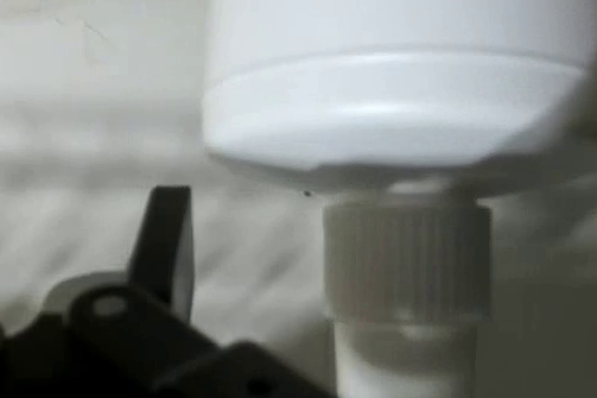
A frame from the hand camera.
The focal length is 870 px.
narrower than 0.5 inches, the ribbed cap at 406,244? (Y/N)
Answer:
N
